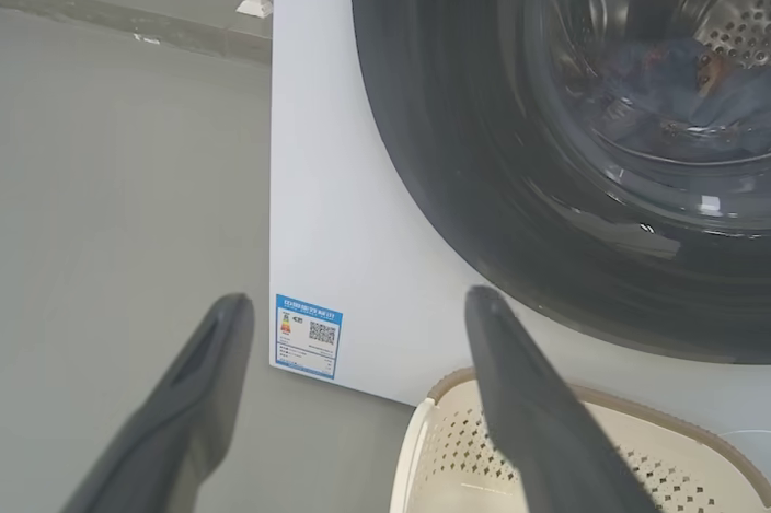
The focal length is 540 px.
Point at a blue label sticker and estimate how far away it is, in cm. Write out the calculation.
Pixel: (309, 323)
Opposite edges: (276, 329), (338, 345)
Apparent size = √((338 − 276)² + (345 − 329)²) = 64 px
Real size ≈ 6.1 cm
Distance from the camera = focal length × real size / apparent size = 540 × 6.1 / 64 = 51.5 cm
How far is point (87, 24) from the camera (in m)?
1.136
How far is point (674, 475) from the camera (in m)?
0.438
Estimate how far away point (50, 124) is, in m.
0.893
